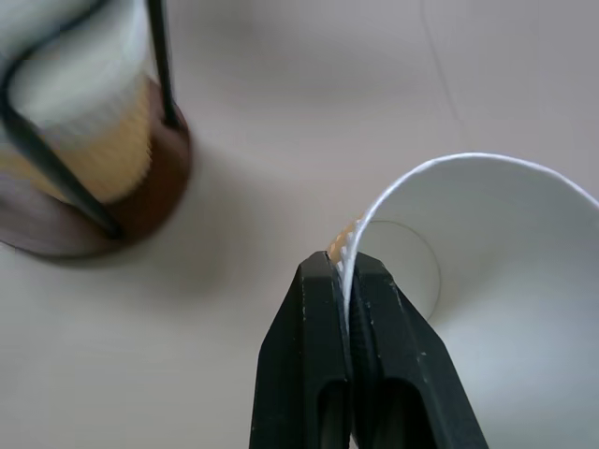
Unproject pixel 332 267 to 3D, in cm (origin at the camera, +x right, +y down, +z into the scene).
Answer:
(0.8, 0.9, 7.7)

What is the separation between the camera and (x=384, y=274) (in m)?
0.072

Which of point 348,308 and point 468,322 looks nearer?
point 348,308

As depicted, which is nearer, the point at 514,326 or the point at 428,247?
the point at 514,326

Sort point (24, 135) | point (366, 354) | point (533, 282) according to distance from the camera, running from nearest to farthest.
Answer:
point (366, 354) → point (24, 135) → point (533, 282)

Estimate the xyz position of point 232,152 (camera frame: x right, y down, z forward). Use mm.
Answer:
(-36, -42, 214)

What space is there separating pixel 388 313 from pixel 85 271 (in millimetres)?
167

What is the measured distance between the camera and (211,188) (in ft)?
0.677

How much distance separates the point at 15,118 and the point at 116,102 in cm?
3.7

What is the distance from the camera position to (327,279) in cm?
7.2

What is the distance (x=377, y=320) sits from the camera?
0.063 meters

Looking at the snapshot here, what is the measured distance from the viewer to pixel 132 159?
16.3 cm

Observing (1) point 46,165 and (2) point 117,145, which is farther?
(2) point 117,145

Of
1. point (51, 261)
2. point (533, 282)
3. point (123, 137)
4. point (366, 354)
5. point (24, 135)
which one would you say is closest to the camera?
point (366, 354)

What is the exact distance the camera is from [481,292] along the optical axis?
5.21 inches

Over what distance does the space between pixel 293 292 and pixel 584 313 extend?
8.7 centimetres

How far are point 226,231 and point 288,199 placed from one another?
0.133 ft

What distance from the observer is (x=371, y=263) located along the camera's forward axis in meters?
0.076

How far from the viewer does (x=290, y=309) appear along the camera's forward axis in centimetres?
6.9

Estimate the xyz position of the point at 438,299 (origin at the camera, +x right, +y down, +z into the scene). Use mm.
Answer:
(60, 32, 154)

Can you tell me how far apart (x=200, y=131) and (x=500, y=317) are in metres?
0.174

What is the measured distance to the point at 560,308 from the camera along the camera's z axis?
0.354ft

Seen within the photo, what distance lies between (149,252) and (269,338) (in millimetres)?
144
